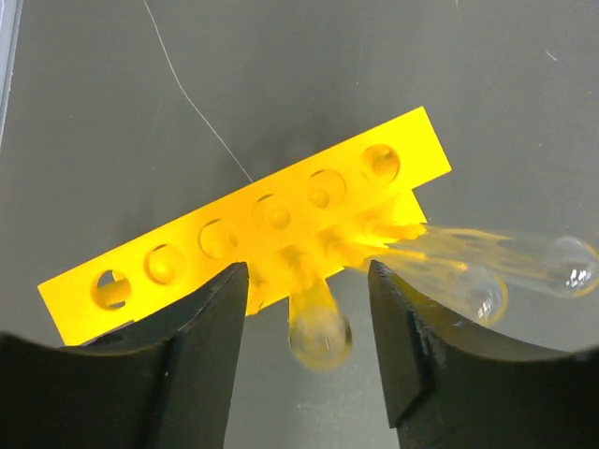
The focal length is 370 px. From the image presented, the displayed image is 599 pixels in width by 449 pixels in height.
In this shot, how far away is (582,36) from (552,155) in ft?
0.325

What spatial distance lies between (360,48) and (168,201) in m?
0.194

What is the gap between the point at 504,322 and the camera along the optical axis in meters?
0.286

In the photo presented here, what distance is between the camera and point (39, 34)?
288mm

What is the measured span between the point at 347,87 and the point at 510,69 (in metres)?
0.132

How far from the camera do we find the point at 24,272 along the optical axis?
0.933 feet

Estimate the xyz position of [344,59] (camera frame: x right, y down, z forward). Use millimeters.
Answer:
(32, -132, 289)

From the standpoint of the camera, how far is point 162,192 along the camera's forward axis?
0.286m

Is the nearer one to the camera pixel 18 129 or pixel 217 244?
pixel 217 244

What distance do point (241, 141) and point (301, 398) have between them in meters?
0.206

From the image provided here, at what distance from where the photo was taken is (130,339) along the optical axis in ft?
0.241

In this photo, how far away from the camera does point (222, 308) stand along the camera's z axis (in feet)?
0.358

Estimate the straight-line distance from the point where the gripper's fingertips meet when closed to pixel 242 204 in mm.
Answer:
64

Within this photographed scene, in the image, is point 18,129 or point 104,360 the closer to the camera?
point 104,360

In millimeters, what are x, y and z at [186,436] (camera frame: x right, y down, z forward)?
(-26, 47, 81)

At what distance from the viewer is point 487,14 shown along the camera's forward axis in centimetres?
29.1

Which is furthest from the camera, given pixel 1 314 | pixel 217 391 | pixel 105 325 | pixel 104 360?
pixel 1 314

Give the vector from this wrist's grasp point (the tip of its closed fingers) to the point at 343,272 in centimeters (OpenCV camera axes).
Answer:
(2.9, 1.8, 13.7)

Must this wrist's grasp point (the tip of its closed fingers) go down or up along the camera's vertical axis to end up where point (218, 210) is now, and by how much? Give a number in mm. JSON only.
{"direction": "up", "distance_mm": 27}

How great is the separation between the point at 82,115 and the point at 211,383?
274 millimetres

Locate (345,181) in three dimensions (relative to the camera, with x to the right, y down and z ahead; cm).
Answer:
(2.2, -2.3, 19.5)

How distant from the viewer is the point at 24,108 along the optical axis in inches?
11.29

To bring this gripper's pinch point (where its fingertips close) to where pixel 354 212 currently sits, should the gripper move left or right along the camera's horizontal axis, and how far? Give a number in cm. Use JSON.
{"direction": "right", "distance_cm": 2.5}

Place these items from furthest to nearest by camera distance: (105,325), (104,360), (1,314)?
(1,314) → (105,325) → (104,360)

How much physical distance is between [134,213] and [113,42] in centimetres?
13.8

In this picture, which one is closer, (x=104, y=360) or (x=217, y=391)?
(x=104, y=360)

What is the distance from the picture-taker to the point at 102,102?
287 mm
